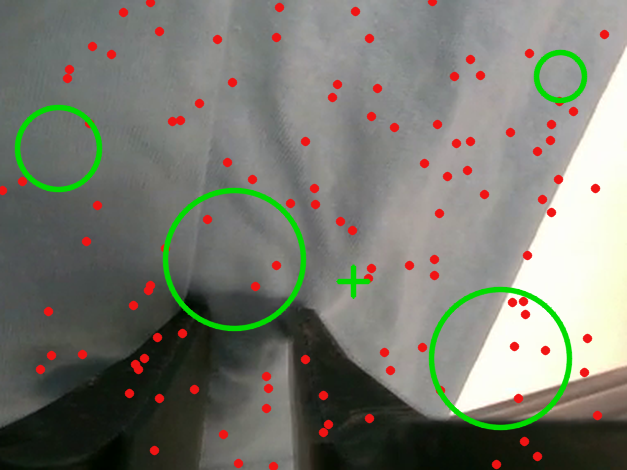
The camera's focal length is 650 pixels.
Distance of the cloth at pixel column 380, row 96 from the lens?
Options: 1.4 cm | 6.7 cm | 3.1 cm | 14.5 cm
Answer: 14.5 cm
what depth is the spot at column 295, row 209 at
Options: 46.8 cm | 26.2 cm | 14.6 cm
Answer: 14.6 cm
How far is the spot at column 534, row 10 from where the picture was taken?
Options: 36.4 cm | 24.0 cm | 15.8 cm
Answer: 15.8 cm
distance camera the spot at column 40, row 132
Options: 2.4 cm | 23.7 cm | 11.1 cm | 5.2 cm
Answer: 11.1 cm
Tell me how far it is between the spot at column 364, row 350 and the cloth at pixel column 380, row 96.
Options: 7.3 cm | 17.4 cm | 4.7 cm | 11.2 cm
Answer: 7.3 cm
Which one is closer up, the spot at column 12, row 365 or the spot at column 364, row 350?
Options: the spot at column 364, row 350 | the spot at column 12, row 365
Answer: the spot at column 12, row 365
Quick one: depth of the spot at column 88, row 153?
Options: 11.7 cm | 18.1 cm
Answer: 11.7 cm
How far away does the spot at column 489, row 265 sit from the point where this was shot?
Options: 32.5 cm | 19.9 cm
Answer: 19.9 cm
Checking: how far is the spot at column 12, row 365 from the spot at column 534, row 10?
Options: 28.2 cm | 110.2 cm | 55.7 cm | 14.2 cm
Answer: 14.2 cm
